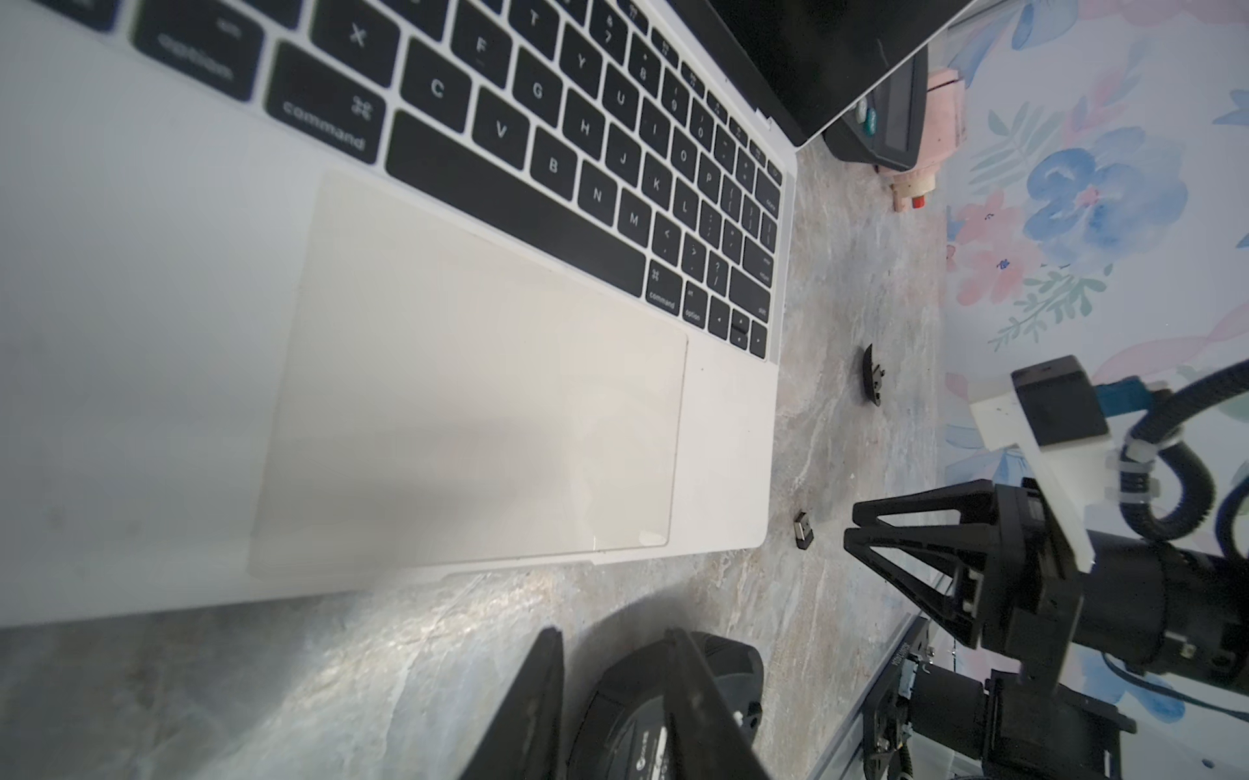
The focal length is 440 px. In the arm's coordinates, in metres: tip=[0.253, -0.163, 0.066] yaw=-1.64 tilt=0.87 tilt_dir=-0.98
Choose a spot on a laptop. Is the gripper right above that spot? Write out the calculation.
Laptop: at (397, 250)
Spot straight below the gripper: (501, 576)
Offset right in the image ≈ -0.031 m
Offset up in the image ≈ 0.085 m
Image right, in the arm's axes = (cos(yaw), sin(yaw)) = (cos(-1.64), sin(-1.64)) = (-0.069, -0.998)
Image up, in the arm's axes = (-sin(yaw), cos(yaw)) = (0.998, -0.069)
Move = offset right * image right + offset up * image up = -0.031 * (-0.069, -0.998) + 0.085 * (0.998, -0.069) = (0.087, 0.025) m
Target = tip + move = (0.253, -0.163) + (0.087, 0.025) = (0.340, -0.138) m
Distance to move = sqrt(0.087^2 + 0.025^2) = 0.091 m
Lined up (within 0.02 m)? 0.091 >= 0.02, so no
